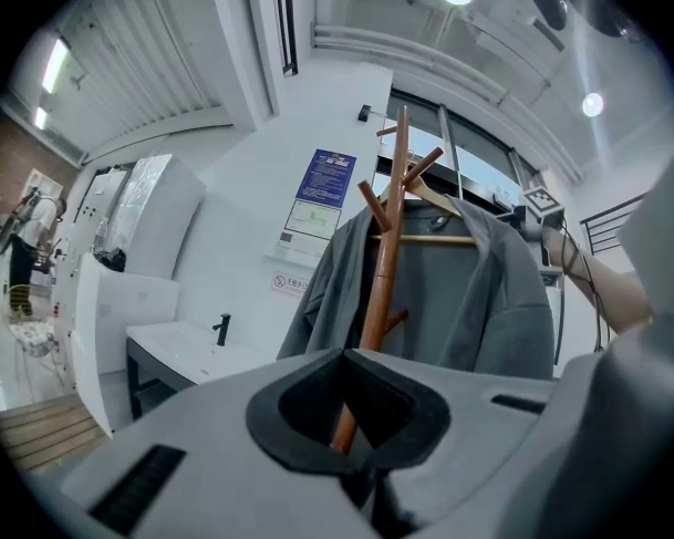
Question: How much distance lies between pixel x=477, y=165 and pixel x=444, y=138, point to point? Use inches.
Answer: Roughly 23.1 in

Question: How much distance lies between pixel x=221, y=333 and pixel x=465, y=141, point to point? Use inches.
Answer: Roughly 139.0 in

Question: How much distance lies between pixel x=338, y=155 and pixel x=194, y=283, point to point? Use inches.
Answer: Roughly 50.4 in

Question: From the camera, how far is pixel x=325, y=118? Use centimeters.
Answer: Roughly 112.0 cm

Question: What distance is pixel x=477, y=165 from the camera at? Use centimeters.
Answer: Roughly 163.2 cm

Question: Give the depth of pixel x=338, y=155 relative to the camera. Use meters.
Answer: Roughly 1.050 m

